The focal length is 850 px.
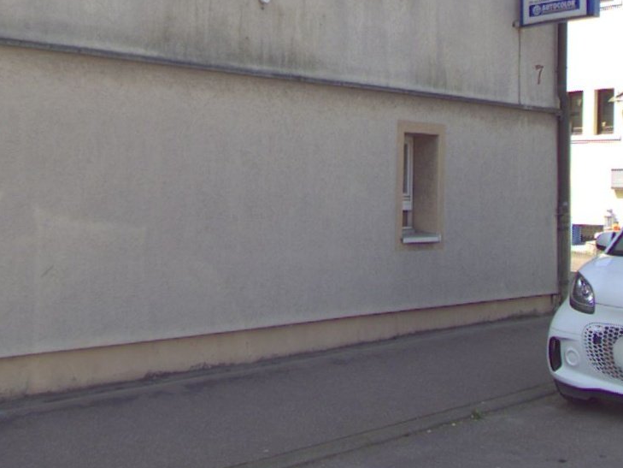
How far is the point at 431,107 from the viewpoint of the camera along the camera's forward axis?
784 centimetres

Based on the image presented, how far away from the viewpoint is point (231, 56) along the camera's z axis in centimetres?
625

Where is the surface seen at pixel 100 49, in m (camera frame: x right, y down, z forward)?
(-1.38, -1.16, 5.37)

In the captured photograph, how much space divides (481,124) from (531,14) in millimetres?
1313

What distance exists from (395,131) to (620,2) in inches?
436

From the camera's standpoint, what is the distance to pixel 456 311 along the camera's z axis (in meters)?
8.32

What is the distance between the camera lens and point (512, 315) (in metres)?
8.98

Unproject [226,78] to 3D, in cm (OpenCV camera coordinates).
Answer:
(-63, -111, 617)

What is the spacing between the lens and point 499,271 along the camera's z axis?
8.70m

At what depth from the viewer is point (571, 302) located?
241 inches

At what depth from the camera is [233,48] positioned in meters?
6.28

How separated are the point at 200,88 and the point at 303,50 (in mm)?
1127

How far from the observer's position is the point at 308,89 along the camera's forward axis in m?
6.76

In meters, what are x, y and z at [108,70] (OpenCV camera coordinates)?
(-1.35, -1.04, 5.46)

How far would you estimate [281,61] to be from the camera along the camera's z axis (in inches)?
261
